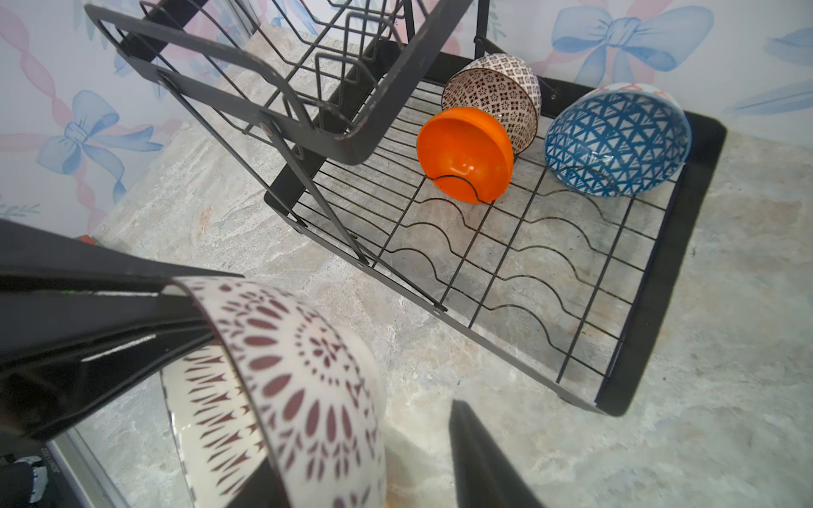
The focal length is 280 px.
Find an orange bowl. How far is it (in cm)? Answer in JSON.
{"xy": [464, 143], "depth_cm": 32.9}
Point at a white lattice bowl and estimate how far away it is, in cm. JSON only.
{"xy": [495, 85], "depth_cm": 28.4}
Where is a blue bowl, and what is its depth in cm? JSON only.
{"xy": [619, 140], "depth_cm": 31.1}
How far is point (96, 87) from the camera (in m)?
0.49
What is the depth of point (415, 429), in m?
0.30
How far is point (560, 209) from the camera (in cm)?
33.4
